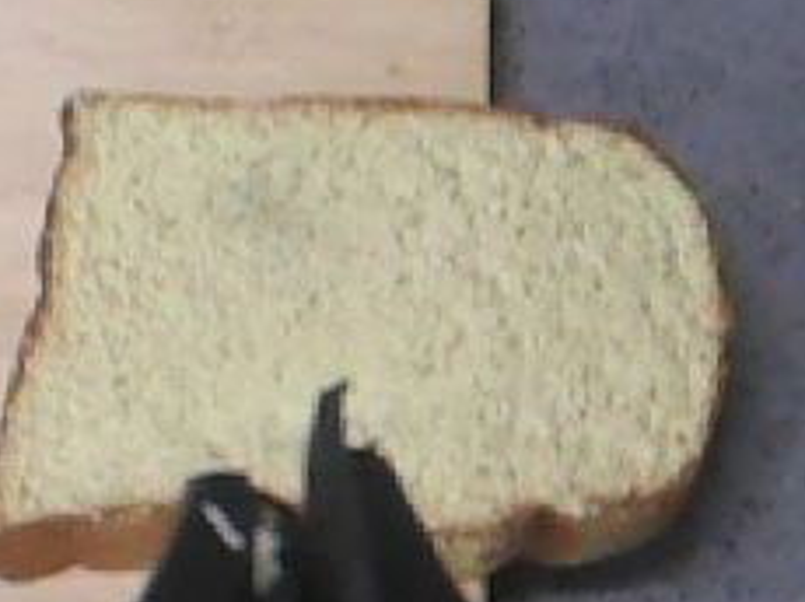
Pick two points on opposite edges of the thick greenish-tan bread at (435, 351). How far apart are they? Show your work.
Actual size ≈ 13.8 cm
Endpoints: (29, 330), (724, 366)
Apparent size = √((724 − 29)² + (366 − 330)²) = 696 px
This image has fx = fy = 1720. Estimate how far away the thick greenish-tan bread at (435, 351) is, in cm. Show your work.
Distance = focal length × actual size / apparent size = 1720 × 13.8 / 696 = 34.1 cm
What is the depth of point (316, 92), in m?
0.41
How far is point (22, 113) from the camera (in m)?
0.42
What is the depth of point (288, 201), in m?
0.37
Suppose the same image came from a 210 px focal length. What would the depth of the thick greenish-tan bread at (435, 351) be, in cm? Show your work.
Distance = focal length × actual size / apparent size = 210 × 13.8 / 696 = 4.2 cm
